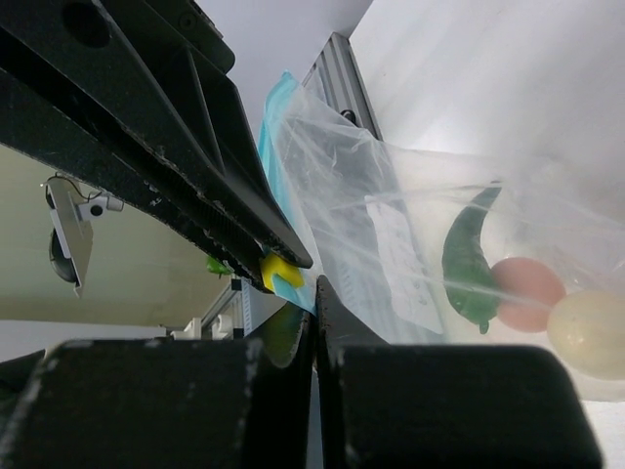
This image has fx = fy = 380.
would 200 millimeters of forward travel leave the gripper short of the peach-pink egg
True or false?
False
How far do the fingertips need to slide left or right to match up with the peach-pink egg?
184 millimeters right
Work out how far the gripper fingertips are from the blue strip.
32 millimeters
How much more must the gripper move forward for its fingers to be level with the cream-white ball?
38 millimeters
The cream-white ball: left or right of the hand?
Right
